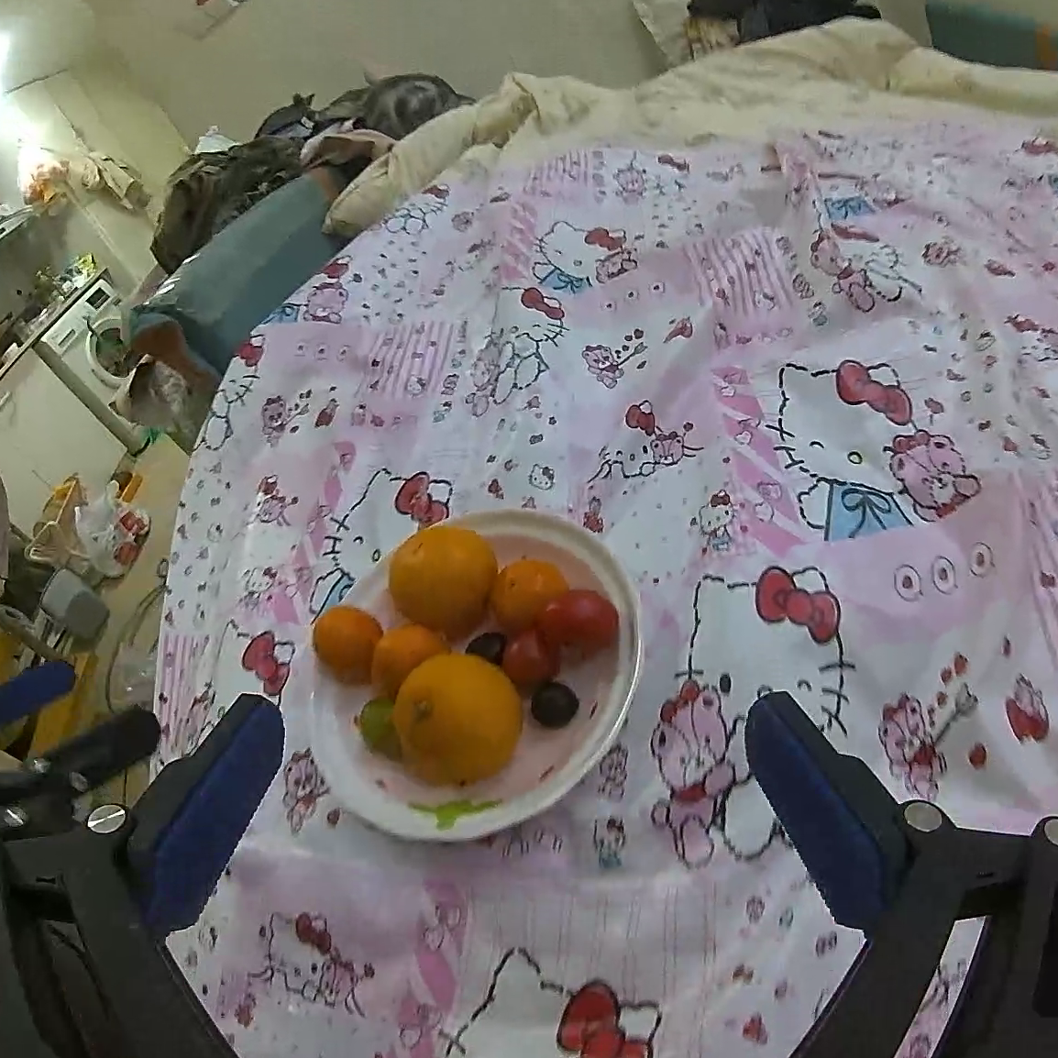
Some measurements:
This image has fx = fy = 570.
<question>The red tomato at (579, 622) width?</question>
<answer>3.7 centimetres</answer>
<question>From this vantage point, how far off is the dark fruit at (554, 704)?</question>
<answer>26.8 centimetres</answer>
